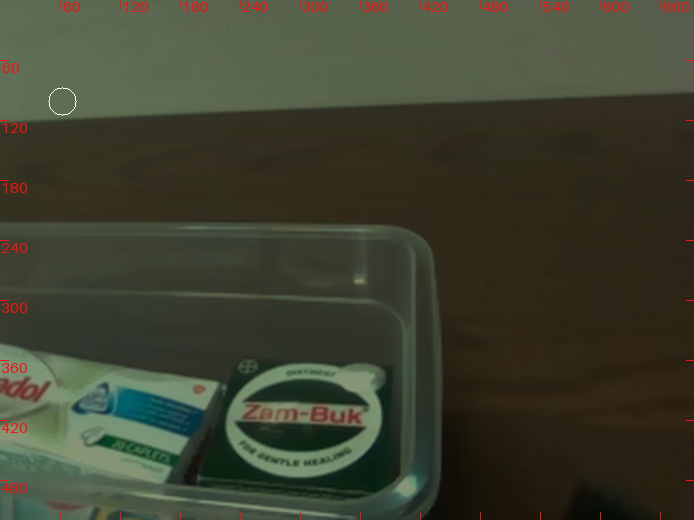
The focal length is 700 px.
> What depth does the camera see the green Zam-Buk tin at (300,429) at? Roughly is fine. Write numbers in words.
Twenty-four centimetres
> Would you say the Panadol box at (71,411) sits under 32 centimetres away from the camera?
Yes
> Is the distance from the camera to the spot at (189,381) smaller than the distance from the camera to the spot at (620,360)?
Yes
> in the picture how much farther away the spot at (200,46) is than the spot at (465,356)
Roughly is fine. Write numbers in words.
Twenty-three centimetres
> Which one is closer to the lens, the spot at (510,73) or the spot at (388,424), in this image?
The spot at (388,424)
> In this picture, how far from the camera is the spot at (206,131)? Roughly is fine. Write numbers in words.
Fifty-nine centimetres
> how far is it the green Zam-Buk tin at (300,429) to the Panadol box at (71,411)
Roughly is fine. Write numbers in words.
Nine centimetres
